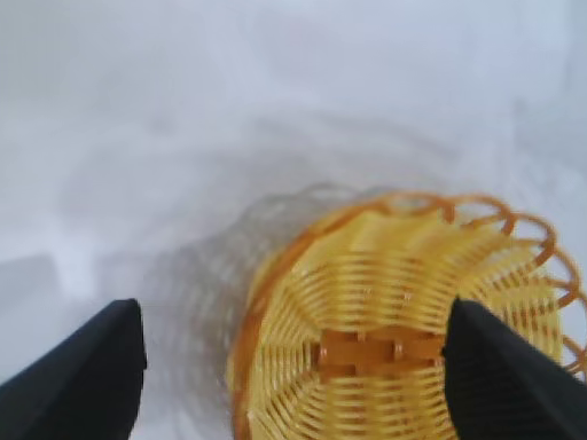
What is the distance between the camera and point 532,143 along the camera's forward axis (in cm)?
33.6

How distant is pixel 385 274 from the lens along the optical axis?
0.253 metres

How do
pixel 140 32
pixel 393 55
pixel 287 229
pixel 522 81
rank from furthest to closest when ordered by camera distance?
pixel 522 81, pixel 393 55, pixel 287 229, pixel 140 32

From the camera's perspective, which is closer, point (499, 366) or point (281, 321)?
point (499, 366)

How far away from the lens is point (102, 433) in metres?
0.101

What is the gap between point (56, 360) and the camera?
94 millimetres

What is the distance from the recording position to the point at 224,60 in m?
0.225

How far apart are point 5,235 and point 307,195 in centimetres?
11.4

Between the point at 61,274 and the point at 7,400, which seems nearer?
the point at 7,400

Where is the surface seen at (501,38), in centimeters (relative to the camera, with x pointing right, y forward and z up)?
(11.5, 32.7, 10.1)

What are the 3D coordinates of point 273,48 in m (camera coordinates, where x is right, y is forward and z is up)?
(-0.008, 0.238, 0.069)

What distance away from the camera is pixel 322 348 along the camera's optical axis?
0.240 meters

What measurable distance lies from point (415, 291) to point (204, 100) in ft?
0.403

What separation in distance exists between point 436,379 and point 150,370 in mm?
125

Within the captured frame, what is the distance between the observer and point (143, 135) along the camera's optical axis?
20.7 cm

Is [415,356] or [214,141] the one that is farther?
[415,356]

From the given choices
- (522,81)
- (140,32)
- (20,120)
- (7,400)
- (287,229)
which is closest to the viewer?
(7,400)

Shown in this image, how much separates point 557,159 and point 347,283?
18.1 cm

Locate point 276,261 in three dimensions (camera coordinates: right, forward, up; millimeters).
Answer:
(-6, 231, -16)

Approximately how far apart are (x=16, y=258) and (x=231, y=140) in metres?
0.086

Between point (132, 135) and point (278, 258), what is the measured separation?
0.234 feet

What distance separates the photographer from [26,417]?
78 millimetres

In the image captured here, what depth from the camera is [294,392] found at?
0.757 feet
